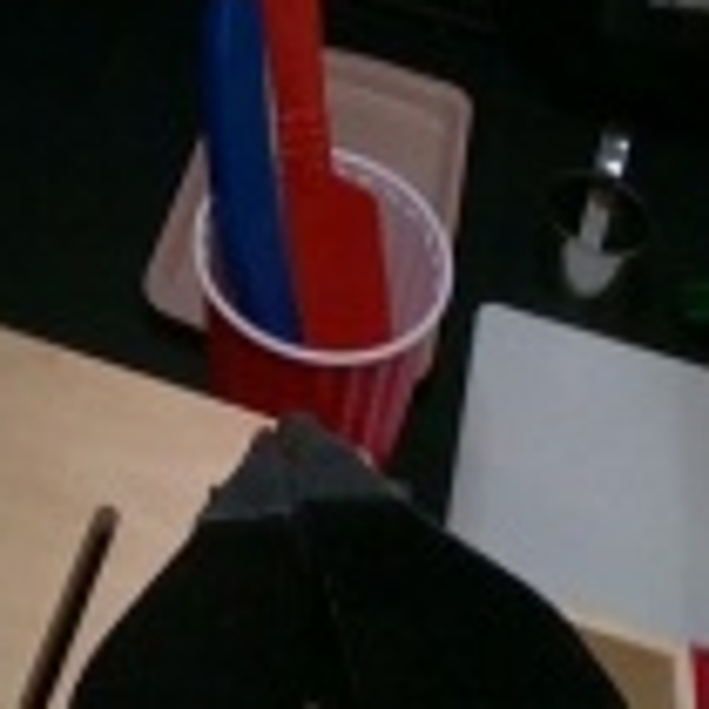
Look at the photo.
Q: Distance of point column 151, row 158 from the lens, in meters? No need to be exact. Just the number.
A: 0.58
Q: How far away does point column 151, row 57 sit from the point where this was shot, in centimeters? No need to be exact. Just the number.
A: 63
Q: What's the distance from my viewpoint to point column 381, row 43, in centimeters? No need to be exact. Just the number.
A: 67
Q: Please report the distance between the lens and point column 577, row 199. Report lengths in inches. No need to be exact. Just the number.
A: 22
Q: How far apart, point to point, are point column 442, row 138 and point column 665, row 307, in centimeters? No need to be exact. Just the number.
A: 14
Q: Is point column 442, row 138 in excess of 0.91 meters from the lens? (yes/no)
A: no
